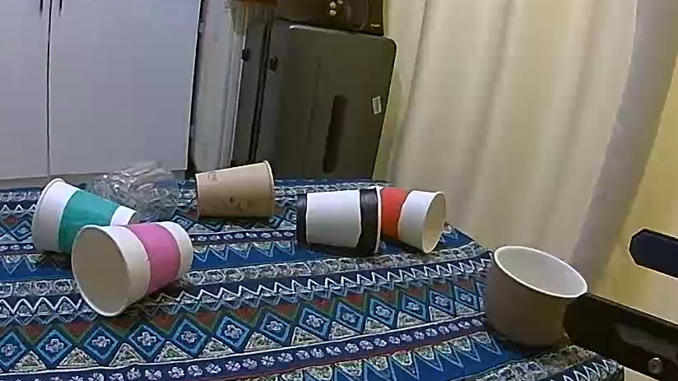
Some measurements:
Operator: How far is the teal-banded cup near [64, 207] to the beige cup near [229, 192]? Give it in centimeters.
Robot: ~19.9 centimeters
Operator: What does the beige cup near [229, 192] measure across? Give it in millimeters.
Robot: ~58 millimeters
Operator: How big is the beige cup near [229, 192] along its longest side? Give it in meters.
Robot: ~0.091 meters
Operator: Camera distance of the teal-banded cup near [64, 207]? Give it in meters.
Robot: ~0.455 meters
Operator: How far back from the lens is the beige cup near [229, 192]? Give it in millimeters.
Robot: ~586 millimeters
